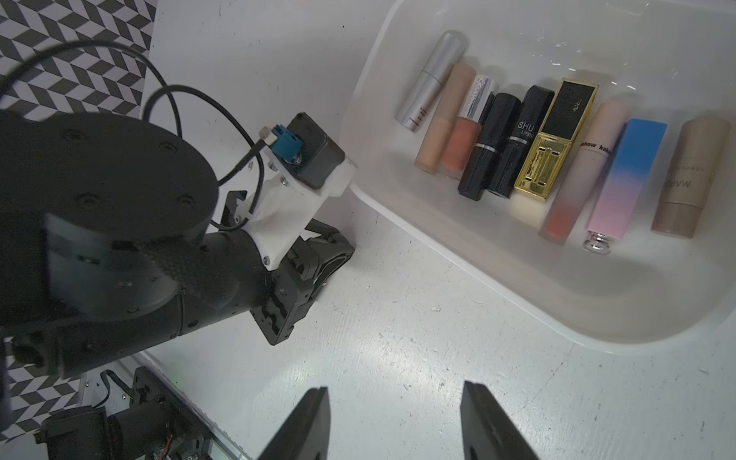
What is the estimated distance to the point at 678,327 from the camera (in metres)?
0.143

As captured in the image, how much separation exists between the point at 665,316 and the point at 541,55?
181 millimetres

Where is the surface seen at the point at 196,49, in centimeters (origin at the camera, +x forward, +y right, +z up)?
(45.3, -26.0, 25.5)

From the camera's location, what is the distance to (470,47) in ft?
0.805

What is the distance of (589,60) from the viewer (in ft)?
0.656

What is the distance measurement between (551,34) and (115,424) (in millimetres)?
589

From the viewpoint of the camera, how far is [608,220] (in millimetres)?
186

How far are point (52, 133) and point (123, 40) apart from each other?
0.580m

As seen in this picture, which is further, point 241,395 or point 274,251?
point 241,395

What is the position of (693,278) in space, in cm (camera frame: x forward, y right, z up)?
(16.5, 18.8, -2.6)

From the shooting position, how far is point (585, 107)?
189mm

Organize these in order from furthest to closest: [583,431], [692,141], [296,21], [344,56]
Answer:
[296,21]
[344,56]
[583,431]
[692,141]

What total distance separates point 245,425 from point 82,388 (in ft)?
1.489

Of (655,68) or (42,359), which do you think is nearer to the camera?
(42,359)

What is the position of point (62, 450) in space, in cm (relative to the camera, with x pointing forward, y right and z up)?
(32.6, -32.8, -22.0)

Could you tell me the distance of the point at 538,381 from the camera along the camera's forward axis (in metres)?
0.216

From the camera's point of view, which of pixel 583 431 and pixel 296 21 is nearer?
pixel 583 431

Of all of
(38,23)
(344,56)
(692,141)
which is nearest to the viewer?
(692,141)

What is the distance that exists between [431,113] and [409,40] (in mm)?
57

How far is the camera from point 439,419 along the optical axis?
250 millimetres

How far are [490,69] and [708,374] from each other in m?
0.240

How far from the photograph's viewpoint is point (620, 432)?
192 mm

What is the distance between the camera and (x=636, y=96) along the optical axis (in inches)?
7.61
